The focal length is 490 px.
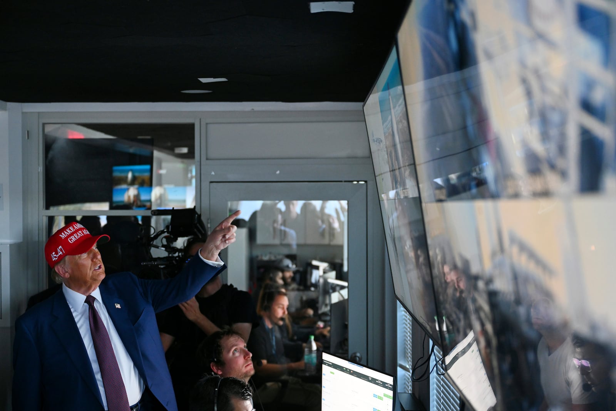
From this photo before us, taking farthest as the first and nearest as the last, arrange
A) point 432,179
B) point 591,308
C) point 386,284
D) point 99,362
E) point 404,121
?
1. point 386,284
2. point 99,362
3. point 404,121
4. point 432,179
5. point 591,308

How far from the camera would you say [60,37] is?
1.94m

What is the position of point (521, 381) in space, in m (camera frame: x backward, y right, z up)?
(-0.67, 0.29, -0.24)

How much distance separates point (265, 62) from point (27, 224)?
7.35 ft

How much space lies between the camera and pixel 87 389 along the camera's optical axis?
2045 millimetres

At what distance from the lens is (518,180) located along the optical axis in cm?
60

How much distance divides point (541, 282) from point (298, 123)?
2914mm

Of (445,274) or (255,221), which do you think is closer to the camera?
(445,274)

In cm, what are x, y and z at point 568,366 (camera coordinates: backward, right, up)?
(-51, 27, -17)

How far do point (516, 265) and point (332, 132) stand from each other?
2.78 meters

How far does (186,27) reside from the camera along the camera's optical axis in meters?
1.82

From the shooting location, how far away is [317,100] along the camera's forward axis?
3.27 metres

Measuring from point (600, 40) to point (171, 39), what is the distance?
183 centimetres

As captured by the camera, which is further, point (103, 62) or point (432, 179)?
point (103, 62)

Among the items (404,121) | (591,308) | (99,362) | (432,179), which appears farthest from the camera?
(99,362)

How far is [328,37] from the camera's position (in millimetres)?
1939

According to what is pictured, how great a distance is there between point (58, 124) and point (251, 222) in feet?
5.07

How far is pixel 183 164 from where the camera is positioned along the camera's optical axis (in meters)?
3.42

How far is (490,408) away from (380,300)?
2.46 metres

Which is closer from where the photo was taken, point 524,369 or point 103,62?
point 524,369

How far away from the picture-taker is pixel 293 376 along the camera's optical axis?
3365 millimetres

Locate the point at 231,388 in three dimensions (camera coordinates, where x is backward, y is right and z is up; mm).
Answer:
(-1918, -300, -721)

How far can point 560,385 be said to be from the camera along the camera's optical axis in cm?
54
